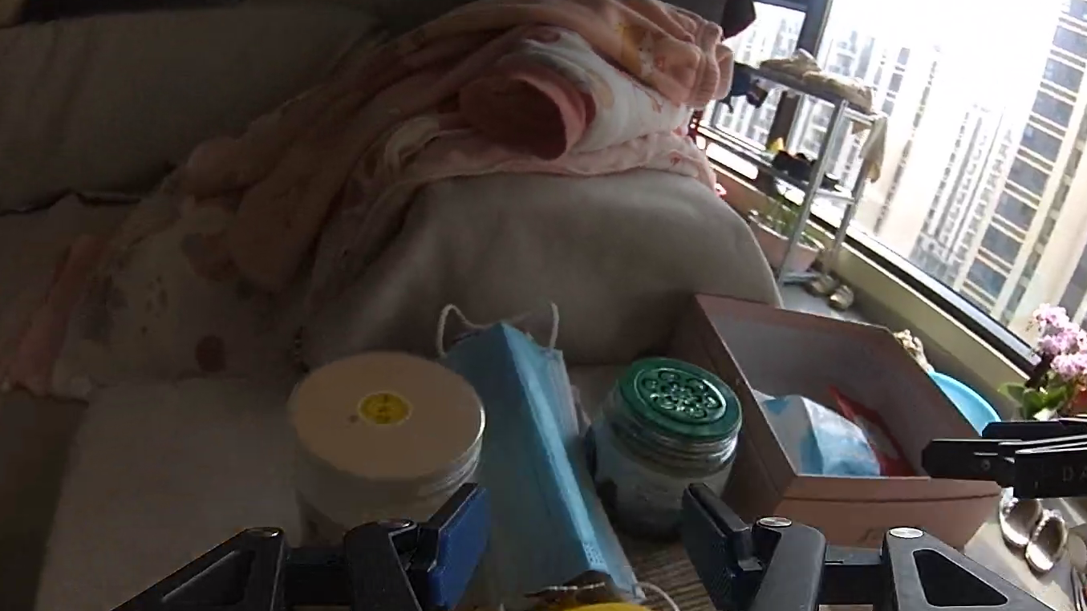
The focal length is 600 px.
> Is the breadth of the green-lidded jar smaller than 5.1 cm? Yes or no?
no
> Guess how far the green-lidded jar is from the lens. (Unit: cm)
about 26.4 cm
